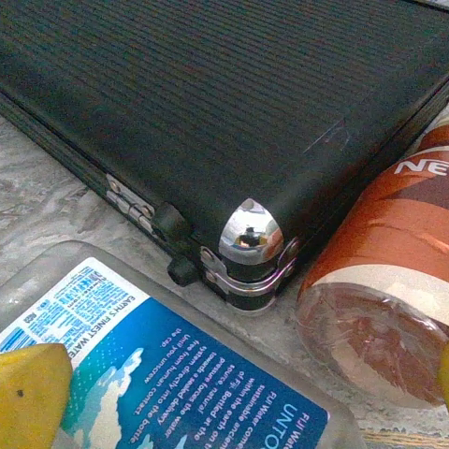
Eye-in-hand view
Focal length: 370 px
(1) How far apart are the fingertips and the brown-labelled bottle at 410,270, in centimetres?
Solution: 5.1 centimetres
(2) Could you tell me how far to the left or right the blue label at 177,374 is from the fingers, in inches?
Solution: 0.8 inches left
